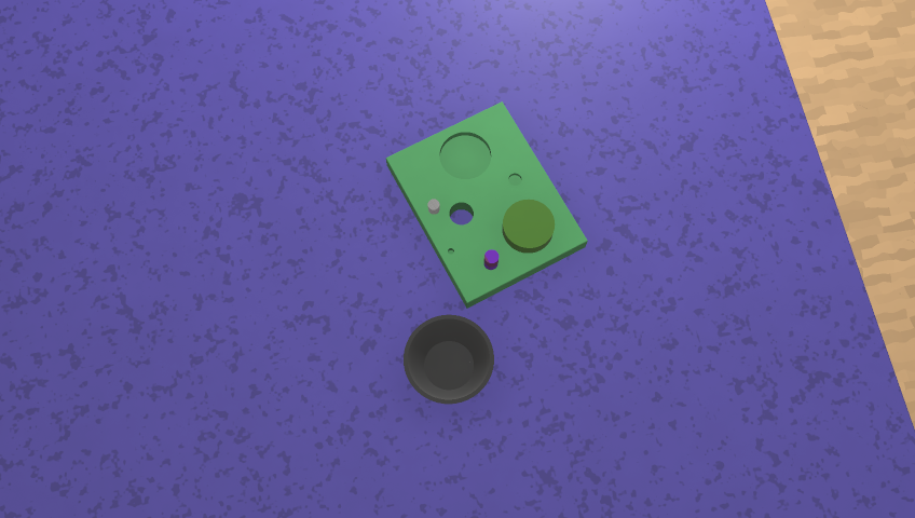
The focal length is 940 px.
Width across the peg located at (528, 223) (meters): 0.05
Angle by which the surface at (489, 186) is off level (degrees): 0
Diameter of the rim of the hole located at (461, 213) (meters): 0.02
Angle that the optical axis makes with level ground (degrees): 72
